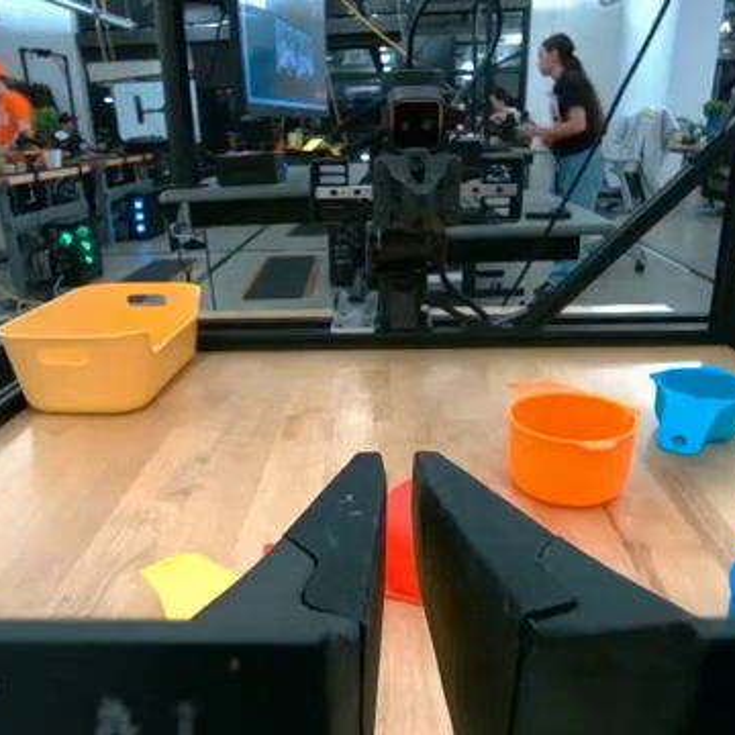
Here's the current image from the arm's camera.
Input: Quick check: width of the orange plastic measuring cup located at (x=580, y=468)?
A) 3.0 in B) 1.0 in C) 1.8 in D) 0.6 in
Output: A)
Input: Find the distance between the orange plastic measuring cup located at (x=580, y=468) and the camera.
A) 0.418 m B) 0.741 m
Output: A)
